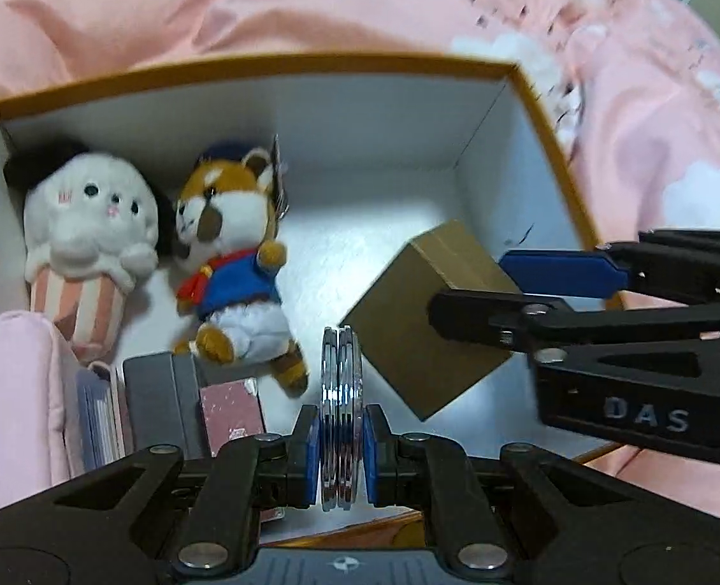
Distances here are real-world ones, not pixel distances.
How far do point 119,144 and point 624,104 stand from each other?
46.5 centimetres

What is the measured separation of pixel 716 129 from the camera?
42.2cm

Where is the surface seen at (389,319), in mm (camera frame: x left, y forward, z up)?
(-12, 198, -11)

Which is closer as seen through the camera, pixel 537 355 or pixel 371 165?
pixel 537 355

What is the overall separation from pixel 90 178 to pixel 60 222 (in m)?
0.028

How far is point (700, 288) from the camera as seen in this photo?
145 mm

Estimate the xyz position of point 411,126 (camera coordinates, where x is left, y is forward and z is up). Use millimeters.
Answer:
(-34, 294, 107)

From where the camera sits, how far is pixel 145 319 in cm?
26.7

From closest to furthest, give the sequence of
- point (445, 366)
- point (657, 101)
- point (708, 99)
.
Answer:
point (445, 366), point (657, 101), point (708, 99)

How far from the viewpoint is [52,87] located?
18.4 centimetres

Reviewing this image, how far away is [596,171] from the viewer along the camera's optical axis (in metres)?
0.394

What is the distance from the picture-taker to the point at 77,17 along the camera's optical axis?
268mm

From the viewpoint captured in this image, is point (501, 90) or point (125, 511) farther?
point (501, 90)

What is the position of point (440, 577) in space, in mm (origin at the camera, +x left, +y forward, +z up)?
(-11, 54, -38)

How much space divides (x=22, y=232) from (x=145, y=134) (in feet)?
0.295

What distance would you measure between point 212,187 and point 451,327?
150 mm

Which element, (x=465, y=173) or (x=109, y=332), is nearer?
(x=109, y=332)

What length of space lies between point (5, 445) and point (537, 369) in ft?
0.556

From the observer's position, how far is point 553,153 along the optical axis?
0.243 m

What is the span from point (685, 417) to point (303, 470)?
0.088 m

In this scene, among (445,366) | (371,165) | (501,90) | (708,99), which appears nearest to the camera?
(445,366)

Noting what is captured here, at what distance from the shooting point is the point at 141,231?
9.41 inches

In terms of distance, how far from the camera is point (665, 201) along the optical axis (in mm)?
343
